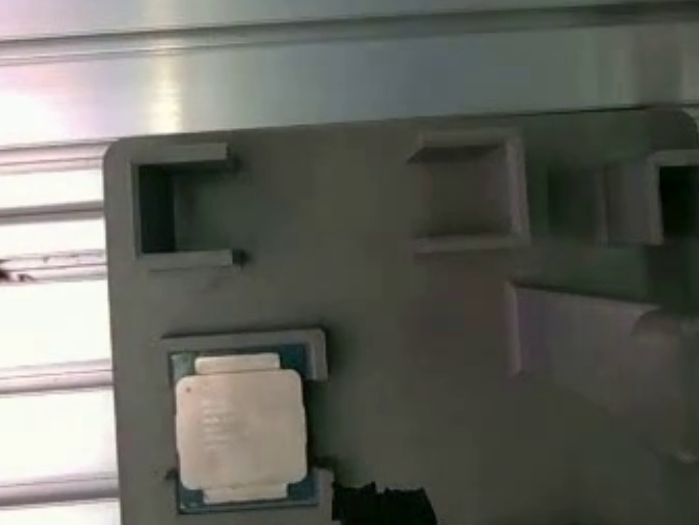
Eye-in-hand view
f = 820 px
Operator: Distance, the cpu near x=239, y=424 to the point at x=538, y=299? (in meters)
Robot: About 0.11 metres.
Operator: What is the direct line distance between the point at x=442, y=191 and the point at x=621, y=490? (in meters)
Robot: About 0.13 metres.
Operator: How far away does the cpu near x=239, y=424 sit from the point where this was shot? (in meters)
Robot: About 0.28 metres.
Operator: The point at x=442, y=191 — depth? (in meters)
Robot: About 0.30 metres.
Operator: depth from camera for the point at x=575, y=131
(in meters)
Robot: About 0.30 metres.
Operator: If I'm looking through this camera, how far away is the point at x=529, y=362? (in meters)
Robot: About 0.29 metres.
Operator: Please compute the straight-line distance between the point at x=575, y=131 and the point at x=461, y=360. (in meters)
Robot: About 0.09 metres.
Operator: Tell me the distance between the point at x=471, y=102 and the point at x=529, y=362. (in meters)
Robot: About 0.10 metres.
